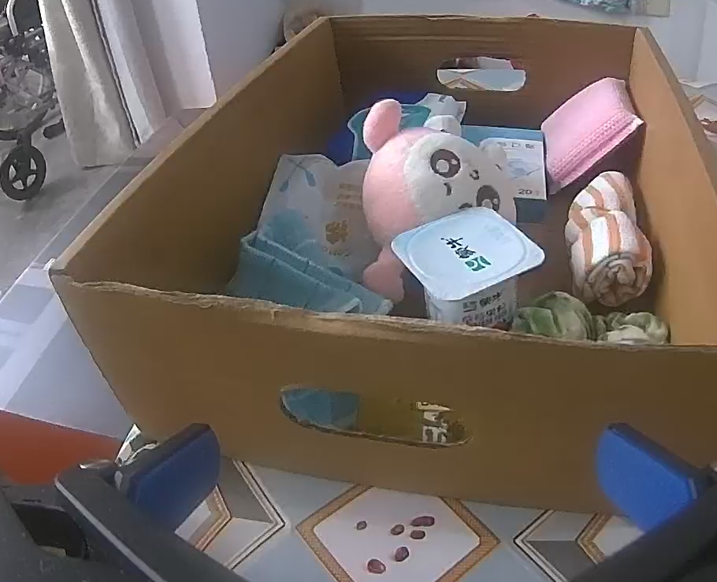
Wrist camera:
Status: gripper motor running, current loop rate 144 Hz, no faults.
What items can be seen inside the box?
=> The box holds a pink and white plush toy, a white tub with a lid, a striped rolled cloth, a pink item, green bundled fabric, a blue folded item, and some packages and a small box.
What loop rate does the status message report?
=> The reported loop rate is 144 Hz.
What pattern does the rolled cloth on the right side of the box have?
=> It has orange and white stripes.
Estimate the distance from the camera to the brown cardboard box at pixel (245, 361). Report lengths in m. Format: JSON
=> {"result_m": 0.229}
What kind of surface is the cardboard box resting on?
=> A patterned tabletop or tablecloth
